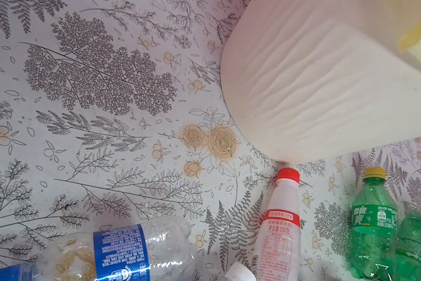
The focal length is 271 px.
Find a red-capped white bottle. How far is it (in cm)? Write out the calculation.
Location: (278, 253)
Opposite edges: (258, 258), (299, 265)
Span in the image = sqrt((299 - 258)^2 + (265 - 258)^2) = 42 px
True span ≈ 4.7 cm
Distance = focal length * true span / span in the image = 271 * 4.7 / 42 = 30.3 cm
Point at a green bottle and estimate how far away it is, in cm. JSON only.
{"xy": [374, 224], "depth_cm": 39.3}
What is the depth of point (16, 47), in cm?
27.1
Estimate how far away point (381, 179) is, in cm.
42.7
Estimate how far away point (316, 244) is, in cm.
40.0
